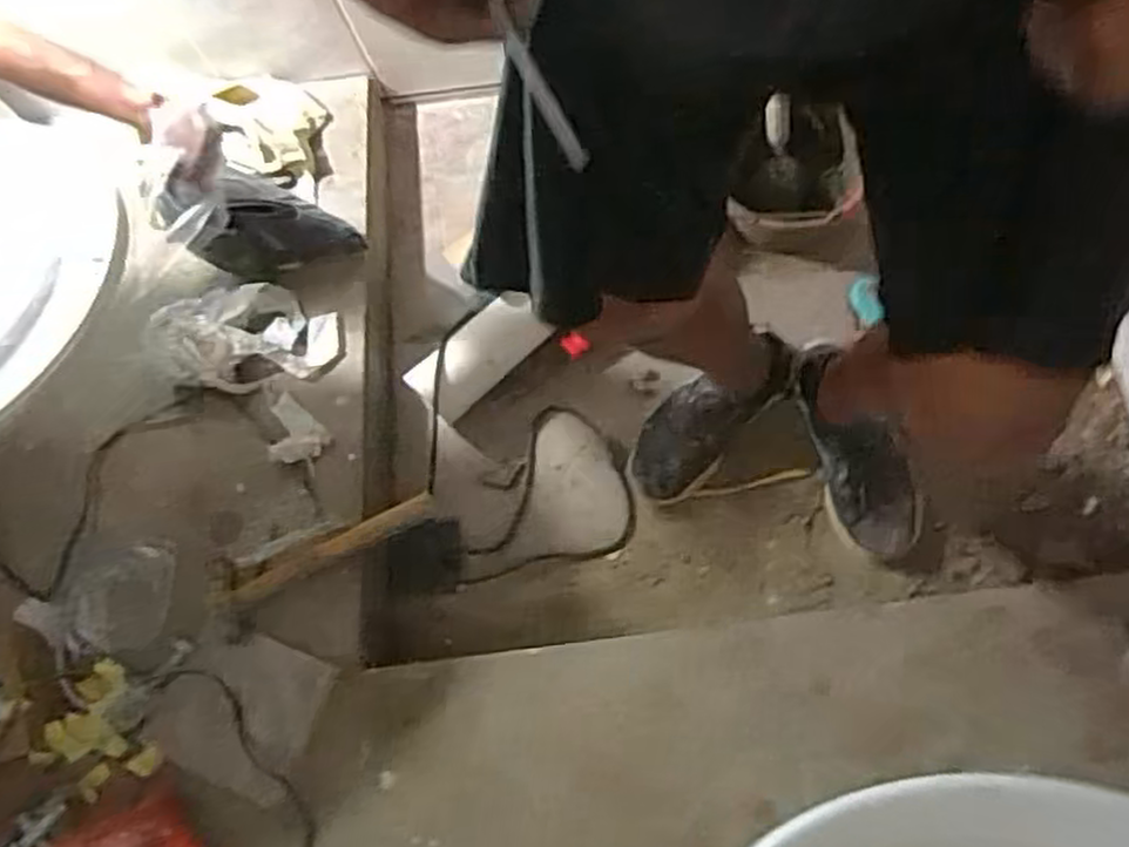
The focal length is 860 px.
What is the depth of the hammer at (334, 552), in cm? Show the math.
Edge pixels: (222, 608), (424, 492)
Actual span parallel to the image plane: about 29.8 cm
Span in pixels = sqrt((424 - 222)^2 + (608 - 492)^2) = 233 px
Distance from the camera = focal length * actual span / span in pixels = 860 * 29.8 / 233 = 110.0 cm
